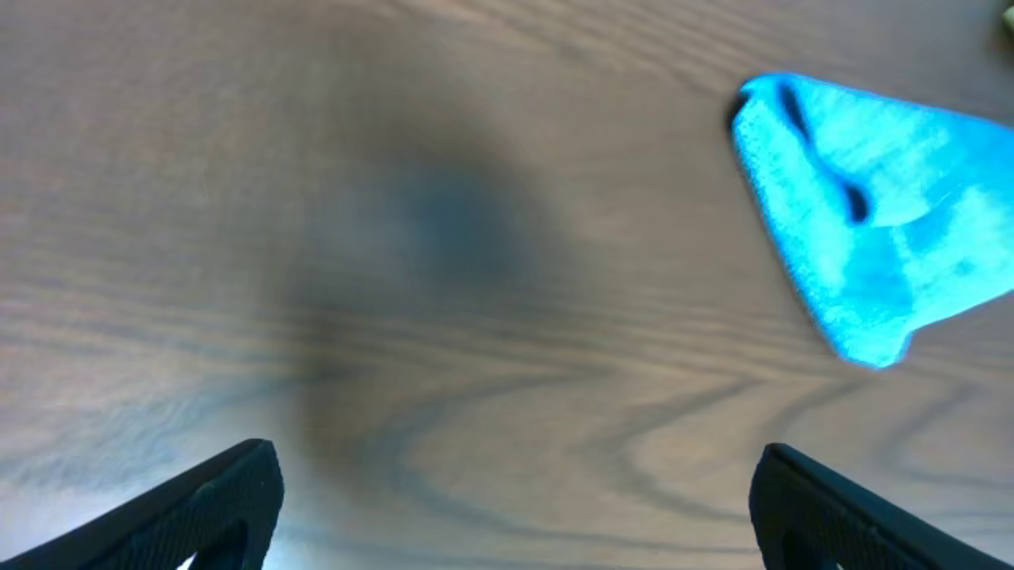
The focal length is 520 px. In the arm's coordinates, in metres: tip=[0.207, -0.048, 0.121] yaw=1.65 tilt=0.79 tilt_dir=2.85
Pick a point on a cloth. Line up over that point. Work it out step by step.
Cloth: pixel (881, 173)
Spot straight below the gripper: (396, 443)
Error right in the picture: about 0.317 m
Error up in the picture: about 0.177 m
Picture right, in the arm's axes = (cos(yaw), sin(yaw)) = (cos(1.65), sin(1.65)) = (-0.079, 0.997)
Picture up, in the arm's axes = (-sin(yaw), cos(yaw)) = (-0.997, -0.079)
Move = error right * picture right + error up * picture up = 0.317 * (-0.079, 0.997) + 0.177 * (-0.997, -0.079) = (-0.202, 0.302) m
New position = tip + move = (0.207, -0.048) + (-0.202, 0.302) = (0.005, 0.254) m
Length of the move = sqrt((-0.202)^2 + 0.302^2) = 0.363 m
Lined up to begin with (within 0.02 m)? 0.363 >= 0.02, so no
